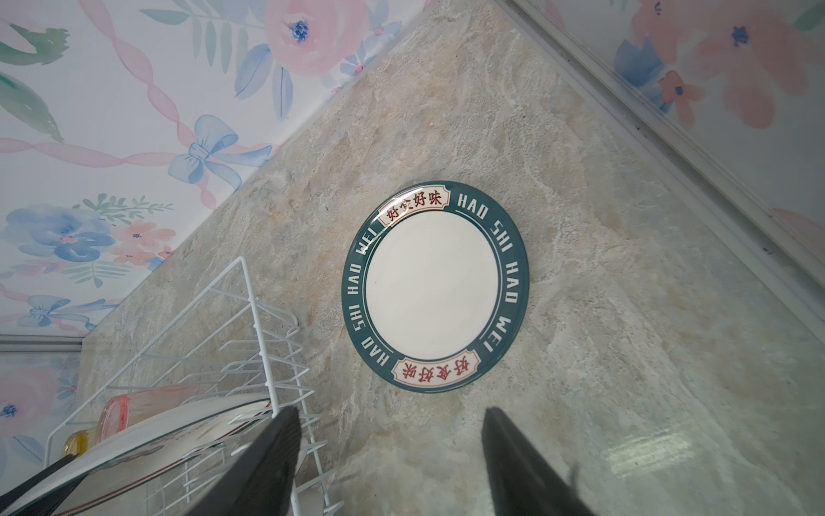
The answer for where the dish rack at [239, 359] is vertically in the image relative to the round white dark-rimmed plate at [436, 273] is down.
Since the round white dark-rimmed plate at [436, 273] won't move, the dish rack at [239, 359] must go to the right in the image to meet it.
